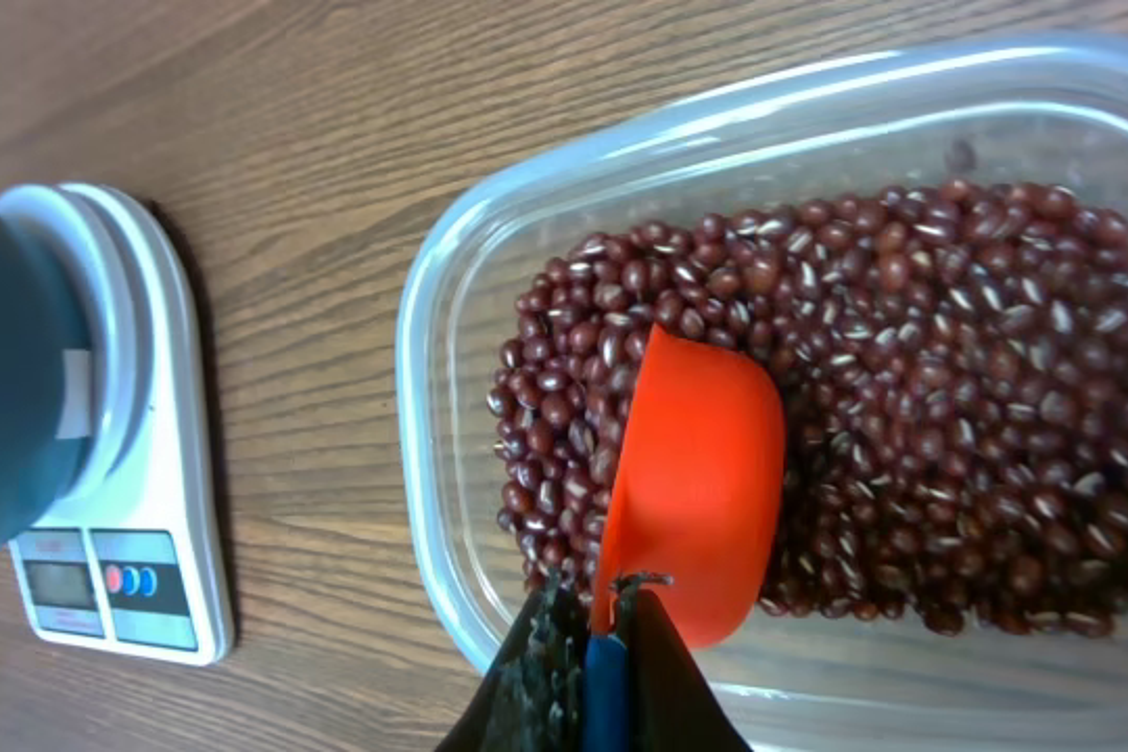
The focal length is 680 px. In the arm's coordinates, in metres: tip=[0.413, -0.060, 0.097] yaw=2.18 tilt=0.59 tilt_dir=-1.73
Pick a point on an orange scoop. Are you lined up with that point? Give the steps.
Orange scoop: at (696, 491)
Going straight down, the gripper lands at: (669, 577)
Error right in the image: about 0.004 m
Error up in the image: about 0.014 m
Image right, in the arm's axes = (cos(yaw), sin(yaw)) = (cos(2.18), sin(2.18)) = (-0.572, 0.820)
Image up, in the arm's axes = (-sin(yaw), cos(yaw)) = (-0.820, -0.572)
Move = error right * image right + error up * image up = 0.004 * (-0.572, 0.820) + 0.014 * (-0.820, -0.572) = (-0.014, -0.005) m
Goal = tip + move = (0.413, -0.060) + (-0.014, -0.005) = (0.399, -0.065) m
Distance to move = sqrt((-0.014)^2 + (-0.005)^2) = 0.015 m
Lined up (within 0.02 m)? 0.015 < 0.02, so yes
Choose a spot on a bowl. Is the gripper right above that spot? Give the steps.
Bowl: at (970, 698)
Going straight down, the gripper lands at: (669, 577)
Error right in the image: about 0.049 m
Error up in the image: about -0.047 m
Image right, in the arm's axes = (cos(yaw), sin(yaw)) = (cos(2.18), sin(2.18)) = (-0.572, 0.820)
Image up, in the arm's axes = (-sin(yaw), cos(yaw)) = (-0.820, -0.572)
Move = error right * image right + error up * image up = 0.049 * (-0.572, 0.820) + (-0.047) * (-0.820, -0.572) = (0.011, 0.067) m
Goal = tip + move = (0.413, -0.060) + (0.011, 0.067) = (0.424, 0.007) m
Distance to move = sqrt(0.011^2 + 0.067^2) = 0.068 m
Lined up (within 0.02 m)? 0.068 >= 0.02, so no
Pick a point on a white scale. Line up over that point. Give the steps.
White scale: at (115, 560)
Going straight down, the gripper lands at: (669, 577)
Error right in the image: about -0.299 m
Error up in the image: about -0.057 m (measured parallel to the ground, though from here the point appears above the landing spot)
Image right, in the arm's axes = (cos(yaw), sin(yaw)) = (cos(2.18), sin(2.18)) = (-0.572, 0.820)
Image up, in the arm's axes = (-sin(yaw), cos(yaw)) = (-0.820, -0.572)
Move = error right * image right + error up * image up = -0.299 * (-0.572, 0.820) + (-0.057) * (-0.820, -0.572) = (0.218, -0.213) m
Goal = tip + move = (0.413, -0.060) + (0.218, -0.213) = (0.631, -0.273) m
Distance to move = sqrt(0.218^2 + (-0.213)^2) = 0.305 m
Lined up already (within 0.02 m)? 0.305 >= 0.02, so no
